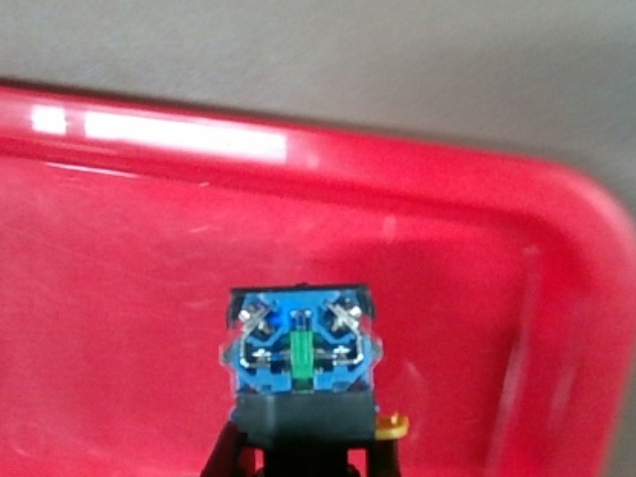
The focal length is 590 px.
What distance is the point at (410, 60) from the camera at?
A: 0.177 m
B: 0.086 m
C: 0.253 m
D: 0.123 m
A
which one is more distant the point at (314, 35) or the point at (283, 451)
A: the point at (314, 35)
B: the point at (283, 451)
A
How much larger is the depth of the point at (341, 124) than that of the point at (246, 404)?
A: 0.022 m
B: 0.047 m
B
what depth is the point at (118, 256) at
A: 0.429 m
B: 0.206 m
B
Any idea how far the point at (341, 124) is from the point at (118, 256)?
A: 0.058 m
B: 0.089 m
B
